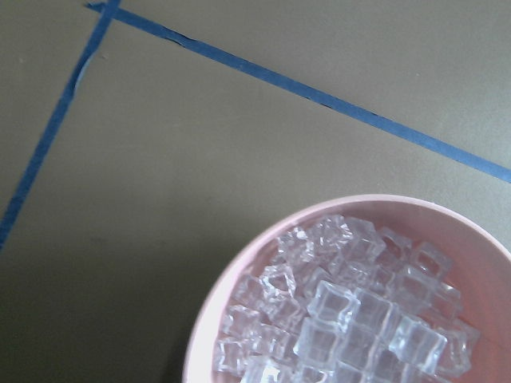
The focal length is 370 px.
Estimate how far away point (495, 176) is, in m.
0.30
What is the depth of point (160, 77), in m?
0.30
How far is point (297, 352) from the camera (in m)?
0.24
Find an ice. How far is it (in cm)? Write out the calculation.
Pixel: (240, 322)
Edges: (224, 316), (256, 327)
Apparent size = √((256 - 224)² + (327 - 316)²) = 34 px
True size ≈ 2.3 cm
Distance from the camera = focal length · true size / apparent size = 370 · 2.3 / 34 = 25.0 cm
